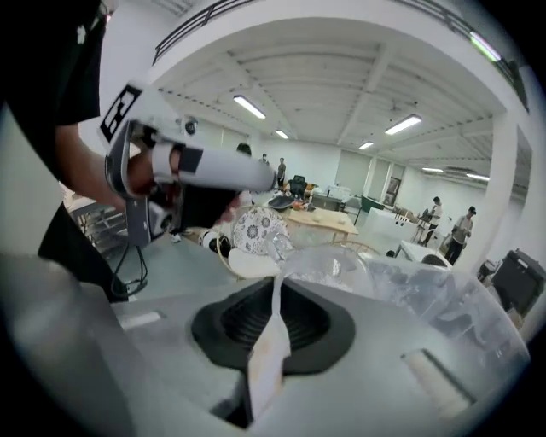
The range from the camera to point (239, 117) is 146.3 inches.
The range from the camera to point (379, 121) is 85.6 inches.
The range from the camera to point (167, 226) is 4.8 inches.
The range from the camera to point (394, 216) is 122.2 inches.
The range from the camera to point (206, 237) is 62.9 inches.
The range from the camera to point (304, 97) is 83.6 inches.
